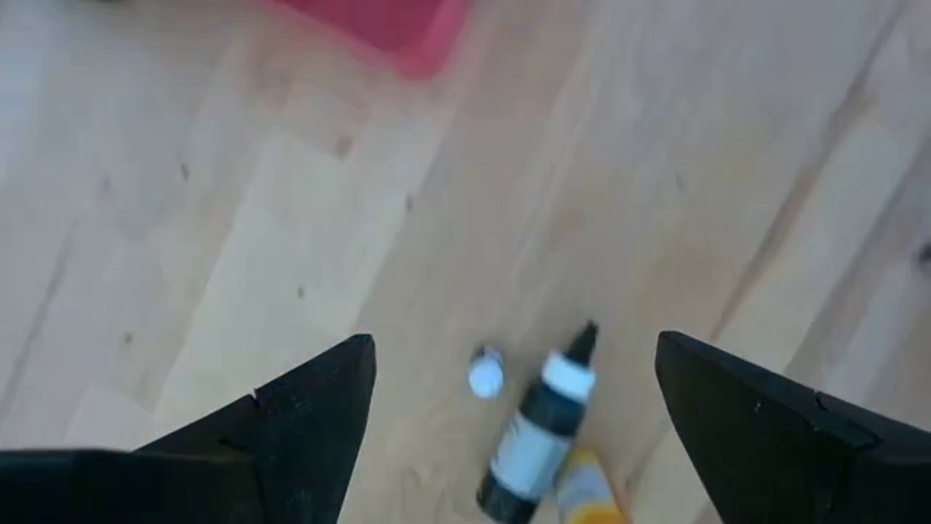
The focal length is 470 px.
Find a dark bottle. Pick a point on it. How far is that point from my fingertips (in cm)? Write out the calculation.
Where the fingertips would meet: at (513, 349), depth ~ 11.0 cm
Dark bottle: at (534, 446), depth ~ 24.7 cm
Forward = object depth - fingertip depth = 24.7 - 11.0 = 13.7 cm
Right of the fingertips ~ 2.4 cm
Down from the fingertips ~ 7.5 cm
Total distance = sqrt(forward**2 + right**2 + down**2) = sqrt(13.7**2 + 2.4**2 + 7.5**2) = 15.8 cm
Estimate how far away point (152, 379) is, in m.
0.295
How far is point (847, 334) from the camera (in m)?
0.262
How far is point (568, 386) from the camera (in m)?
0.247
